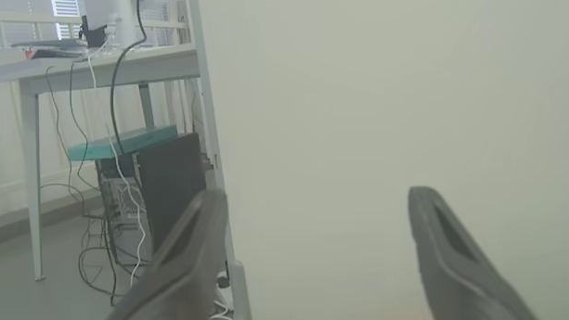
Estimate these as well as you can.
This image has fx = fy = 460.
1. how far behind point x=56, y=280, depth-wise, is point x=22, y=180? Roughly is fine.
55 centimetres
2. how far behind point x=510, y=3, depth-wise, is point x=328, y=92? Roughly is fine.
20 centimetres
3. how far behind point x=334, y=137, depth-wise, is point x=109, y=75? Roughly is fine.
25 centimetres
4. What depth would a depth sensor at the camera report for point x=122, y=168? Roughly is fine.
146 centimetres
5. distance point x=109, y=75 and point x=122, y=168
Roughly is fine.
41 centimetres
